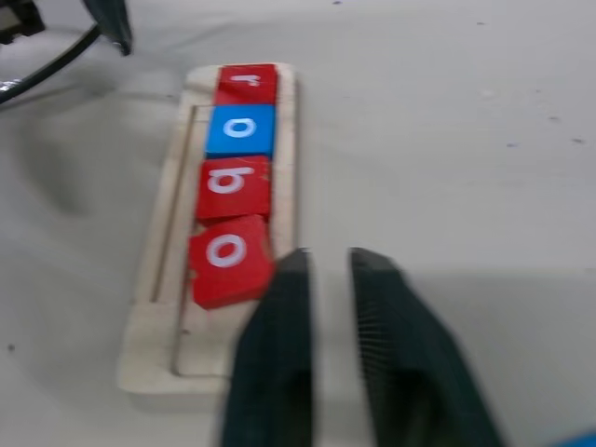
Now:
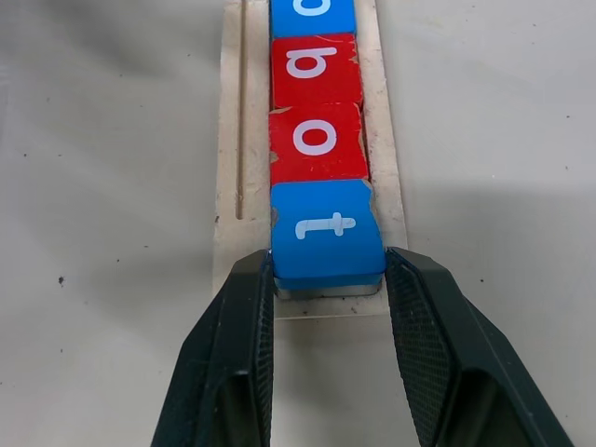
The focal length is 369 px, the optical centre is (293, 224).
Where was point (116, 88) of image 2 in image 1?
[82, 191]
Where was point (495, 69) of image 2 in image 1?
[391, 163]
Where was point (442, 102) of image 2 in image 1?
[346, 192]
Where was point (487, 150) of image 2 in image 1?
[383, 229]
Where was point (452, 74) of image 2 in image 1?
[355, 169]
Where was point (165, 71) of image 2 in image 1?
[123, 175]
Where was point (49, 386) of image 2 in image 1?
out of view
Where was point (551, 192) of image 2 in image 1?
[437, 262]
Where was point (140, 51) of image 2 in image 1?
[105, 160]
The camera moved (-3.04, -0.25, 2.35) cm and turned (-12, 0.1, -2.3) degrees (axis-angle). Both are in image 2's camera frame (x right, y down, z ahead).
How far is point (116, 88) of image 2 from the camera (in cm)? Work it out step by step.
Same point in image 1: (82, 191)
Lens distortion: small
Without the rotation = (82, 191) rotated by (12, -0.1, 2.3) degrees = (75, 101)
Disparity in x = 75 - 116 = -41 px
Pixels from centre = 75 - 293 = -218 px
Depth = (focal length * move right - pixels from centre * move ahead) / disparity = (369 * (-3.04) - (-218) * 2.35) / (-41) = (-1121.76 - (-512.3)) / (-41) = -609.46 / (-41) = 14.9 cm
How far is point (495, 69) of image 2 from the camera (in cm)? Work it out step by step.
Same point in image 1: (391, 163)
Lens distortion: small
Without the rotation = (391, 163) rotated by (12, -0.1, 2.3) degrees = (400, 84)
Disparity in x = 400 - 495 = -95 px
Pixels from centre = 400 - 293 = 107 px
Depth = (focal length * move right - pixels from centre * move ahead) / disparity = (369 * (-3.04) - 107 * 2.35) / (-95) = (-1121.76 - 251.45) / (-95) = -1373.21 / (-95) = 14.5 cm
